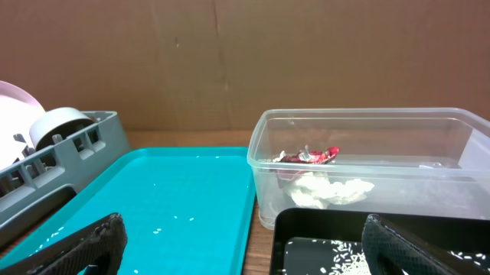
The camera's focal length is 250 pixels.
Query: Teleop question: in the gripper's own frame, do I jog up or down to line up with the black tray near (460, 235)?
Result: Down
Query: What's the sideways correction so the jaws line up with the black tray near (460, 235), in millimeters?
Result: Right 240 millimeters
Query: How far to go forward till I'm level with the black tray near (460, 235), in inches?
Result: 5.2 inches
